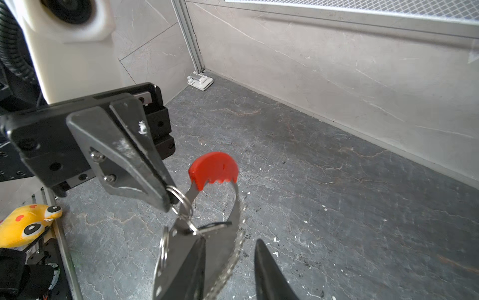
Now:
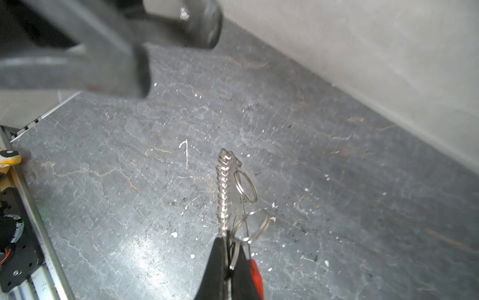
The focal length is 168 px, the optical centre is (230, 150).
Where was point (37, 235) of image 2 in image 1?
[69, 281]
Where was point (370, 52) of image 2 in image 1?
[344, 92]
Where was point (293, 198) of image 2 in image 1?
[293, 231]
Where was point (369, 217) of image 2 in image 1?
[373, 246]
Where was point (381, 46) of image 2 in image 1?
[351, 87]
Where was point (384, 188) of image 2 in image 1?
[384, 214]
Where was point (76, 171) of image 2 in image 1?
[103, 220]
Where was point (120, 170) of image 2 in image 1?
[138, 216]
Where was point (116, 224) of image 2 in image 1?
[134, 267]
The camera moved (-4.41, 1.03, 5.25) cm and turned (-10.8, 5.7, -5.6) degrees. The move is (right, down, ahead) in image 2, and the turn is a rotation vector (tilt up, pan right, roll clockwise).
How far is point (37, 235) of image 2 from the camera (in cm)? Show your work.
In image 1: (69, 281)
Lens distortion: small, but non-square pixels can throw off triangulation
Estimated depth ≈ 34.6 cm
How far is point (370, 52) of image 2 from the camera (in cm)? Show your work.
In image 1: (344, 92)
Lens distortion: small, but non-square pixels can throw off triangulation
Estimated depth ≈ 36.2 cm
